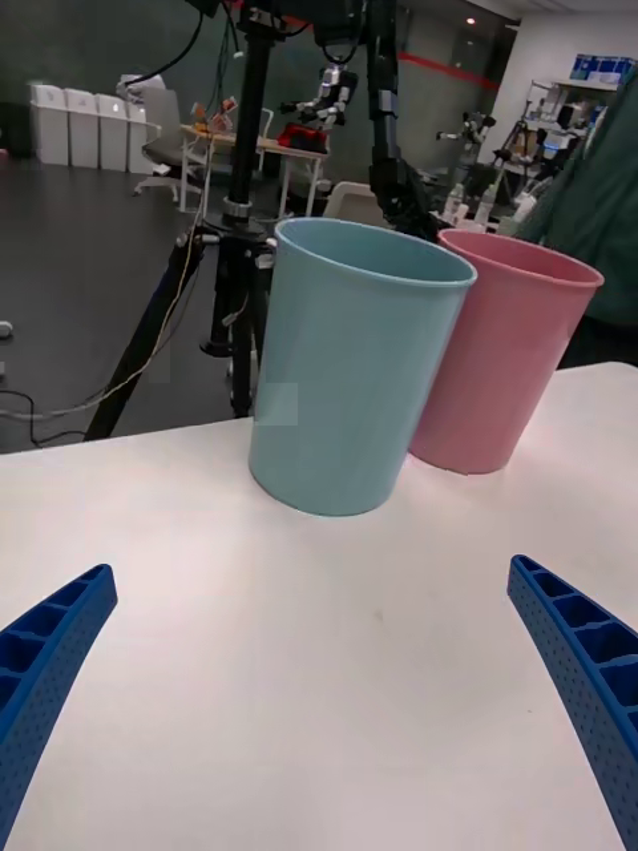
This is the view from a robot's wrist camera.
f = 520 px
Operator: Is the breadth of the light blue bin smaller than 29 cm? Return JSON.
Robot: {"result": true}
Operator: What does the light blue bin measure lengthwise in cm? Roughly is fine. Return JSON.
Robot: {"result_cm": 27}
